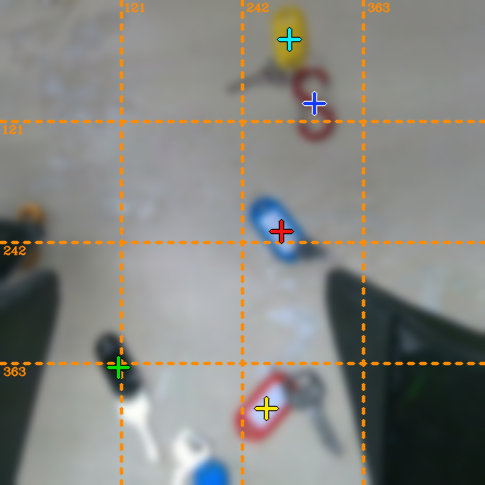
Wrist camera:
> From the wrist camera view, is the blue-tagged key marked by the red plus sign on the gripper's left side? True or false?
false
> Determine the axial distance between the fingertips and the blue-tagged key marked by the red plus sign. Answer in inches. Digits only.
4.2
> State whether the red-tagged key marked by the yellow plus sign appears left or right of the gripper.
right
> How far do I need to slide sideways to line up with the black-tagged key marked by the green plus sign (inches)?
left by 2.1
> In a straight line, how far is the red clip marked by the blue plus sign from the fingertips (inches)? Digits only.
8.0
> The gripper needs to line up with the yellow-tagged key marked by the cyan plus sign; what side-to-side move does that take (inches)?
right by 2.7
